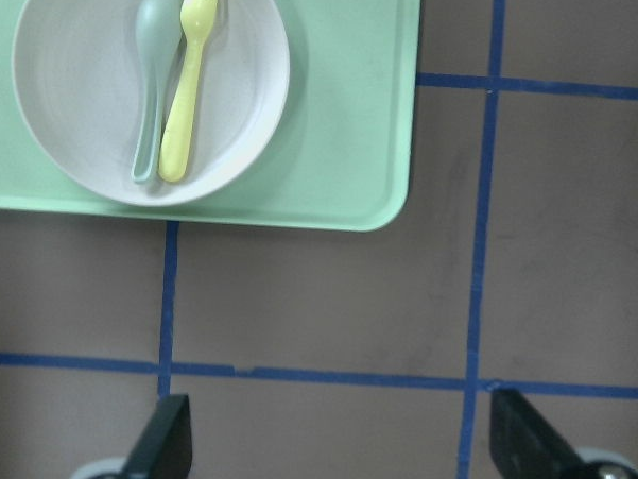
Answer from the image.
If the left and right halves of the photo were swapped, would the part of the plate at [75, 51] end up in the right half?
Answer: yes
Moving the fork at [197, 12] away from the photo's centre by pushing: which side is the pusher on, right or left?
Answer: right
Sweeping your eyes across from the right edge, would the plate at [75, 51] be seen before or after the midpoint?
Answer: after
